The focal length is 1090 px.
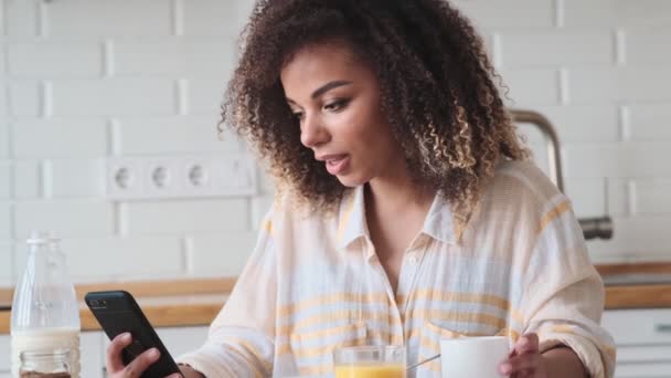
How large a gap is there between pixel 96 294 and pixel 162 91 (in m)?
1.39

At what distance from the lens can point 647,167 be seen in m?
2.69

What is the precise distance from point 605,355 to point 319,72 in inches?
23.1

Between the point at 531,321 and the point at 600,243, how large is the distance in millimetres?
1138

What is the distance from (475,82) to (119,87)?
1.19 metres

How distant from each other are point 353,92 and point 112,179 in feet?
3.73

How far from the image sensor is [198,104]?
2.66 metres

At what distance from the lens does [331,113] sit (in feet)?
5.40

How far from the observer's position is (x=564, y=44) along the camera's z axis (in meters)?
2.70

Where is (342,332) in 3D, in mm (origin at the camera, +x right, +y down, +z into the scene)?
(11, 223, 1706)

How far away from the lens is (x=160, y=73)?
2.66m

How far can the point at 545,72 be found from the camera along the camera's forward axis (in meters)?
2.70

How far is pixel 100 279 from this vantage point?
264 centimetres

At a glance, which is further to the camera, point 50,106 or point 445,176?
point 50,106

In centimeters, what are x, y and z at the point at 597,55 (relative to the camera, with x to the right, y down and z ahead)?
(65, -33, 270)

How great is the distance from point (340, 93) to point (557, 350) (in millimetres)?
492

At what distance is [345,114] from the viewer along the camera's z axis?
164 cm

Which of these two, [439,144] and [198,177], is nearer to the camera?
[439,144]

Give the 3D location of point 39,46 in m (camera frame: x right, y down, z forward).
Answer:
(-0.72, -0.34, 2.64)

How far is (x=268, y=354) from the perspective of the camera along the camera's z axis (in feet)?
5.69

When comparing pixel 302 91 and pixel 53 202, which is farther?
pixel 53 202
